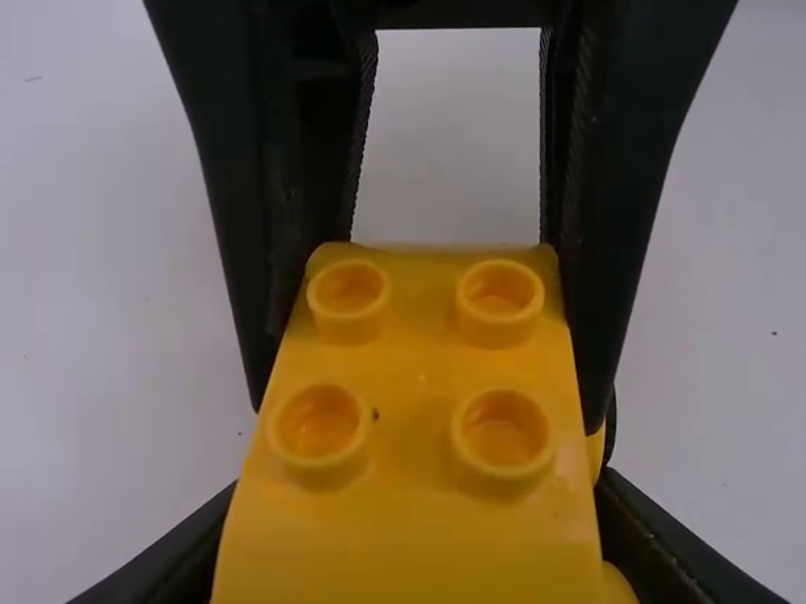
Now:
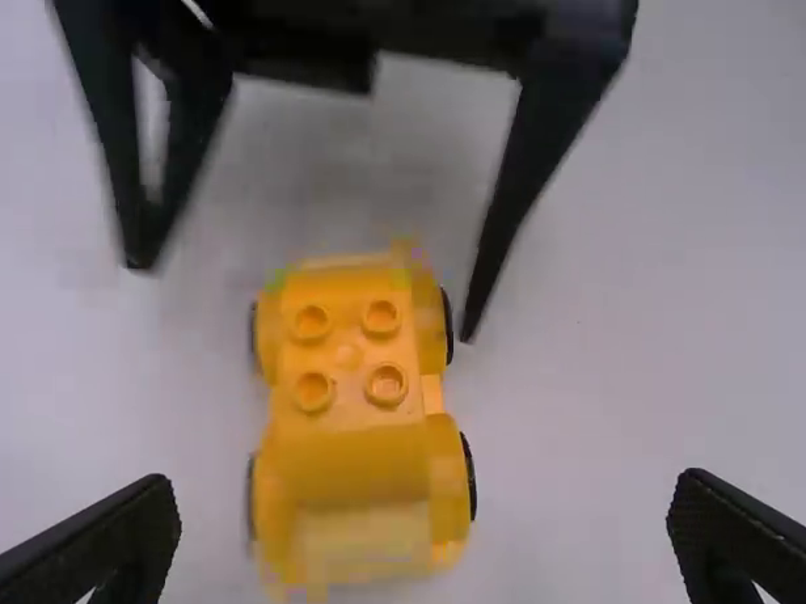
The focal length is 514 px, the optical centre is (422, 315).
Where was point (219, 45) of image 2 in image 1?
moved
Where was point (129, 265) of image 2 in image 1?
moved
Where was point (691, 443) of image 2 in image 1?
out of view
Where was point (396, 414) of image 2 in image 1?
moved
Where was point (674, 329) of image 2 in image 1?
out of view
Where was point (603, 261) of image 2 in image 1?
[778, 280]
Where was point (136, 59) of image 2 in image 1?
moved
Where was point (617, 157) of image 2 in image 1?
[742, 165]
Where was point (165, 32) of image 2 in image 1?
moved
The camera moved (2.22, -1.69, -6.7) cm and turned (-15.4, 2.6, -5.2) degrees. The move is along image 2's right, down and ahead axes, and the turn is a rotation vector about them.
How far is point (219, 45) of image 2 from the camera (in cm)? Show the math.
Same point in image 1: it moved, so can't triangulate
Depth ~ 15.9 cm
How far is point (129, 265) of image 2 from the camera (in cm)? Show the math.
Same point in image 1: it moved, so can't triangulate
Depth ~ 14.9 cm
